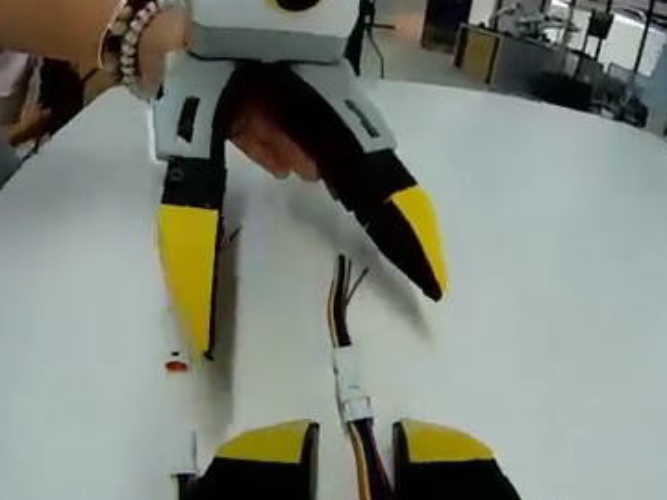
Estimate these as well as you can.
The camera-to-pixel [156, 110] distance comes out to 14.0cm.
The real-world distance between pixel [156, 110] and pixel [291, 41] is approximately 6.7cm.
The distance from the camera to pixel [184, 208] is 12.7cm.
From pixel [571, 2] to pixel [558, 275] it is 651.1cm.
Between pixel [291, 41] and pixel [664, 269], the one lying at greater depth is pixel [664, 269].
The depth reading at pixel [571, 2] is 423.8cm.
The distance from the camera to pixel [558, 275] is 22.0cm.
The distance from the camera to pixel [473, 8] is 485.5cm.
